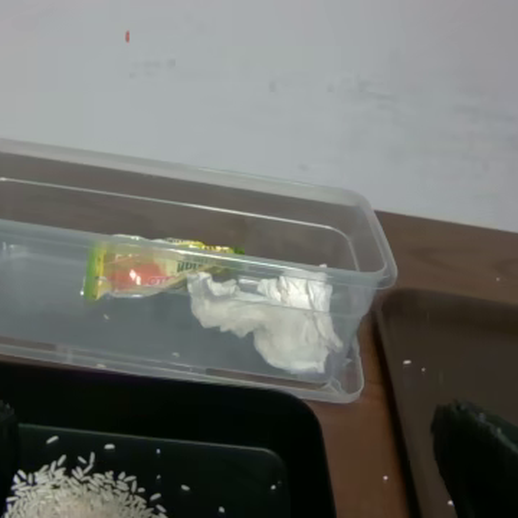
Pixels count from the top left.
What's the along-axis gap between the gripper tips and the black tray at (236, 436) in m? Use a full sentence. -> The approach-axis offset between the TCP and the black tray at (236, 436) is 0.134 m.
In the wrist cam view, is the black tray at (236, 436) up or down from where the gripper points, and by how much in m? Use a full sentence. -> On the wrist cam picture, the black tray at (236, 436) is away from where the fingers aim, vertically, by 0.146 m down.
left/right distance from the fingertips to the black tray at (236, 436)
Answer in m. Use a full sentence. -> The TCP must translate sideways to align with the black tray at (236, 436), by 0.008 m right.
